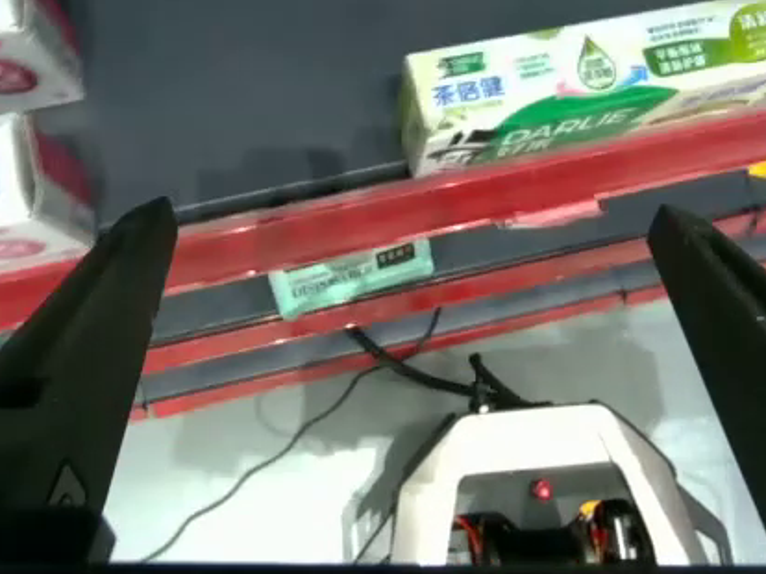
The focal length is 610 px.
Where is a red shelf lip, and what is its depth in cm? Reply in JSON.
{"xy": [234, 249], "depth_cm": 29.3}
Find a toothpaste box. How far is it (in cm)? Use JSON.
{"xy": [583, 84], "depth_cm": 25.3}
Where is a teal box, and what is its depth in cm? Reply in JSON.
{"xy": [321, 286], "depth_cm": 64.5}
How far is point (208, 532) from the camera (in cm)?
110.9
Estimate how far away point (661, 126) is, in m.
0.302
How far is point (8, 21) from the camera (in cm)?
23.3
